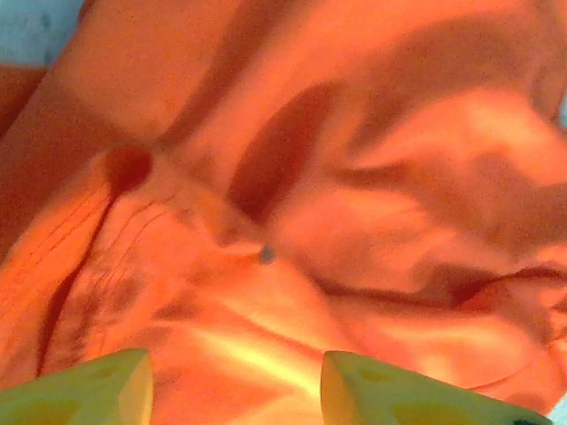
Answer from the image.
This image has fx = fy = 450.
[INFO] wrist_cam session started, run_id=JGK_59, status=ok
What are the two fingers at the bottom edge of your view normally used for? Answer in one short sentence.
They are used for gripping and picking up objects.
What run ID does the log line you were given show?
The run ID is JGK_59.
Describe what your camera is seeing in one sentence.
A crumpled orange piece of fabric with folds and seams lies on a pale surface, with two yellowish gripper fingers at the bottom of the view.
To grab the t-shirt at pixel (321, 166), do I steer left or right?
My answer: right.
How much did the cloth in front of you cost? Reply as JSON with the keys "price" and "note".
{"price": null, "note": "The price can't be told from the photo."}
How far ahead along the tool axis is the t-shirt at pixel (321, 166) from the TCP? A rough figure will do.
0.10 m along the approach axis.
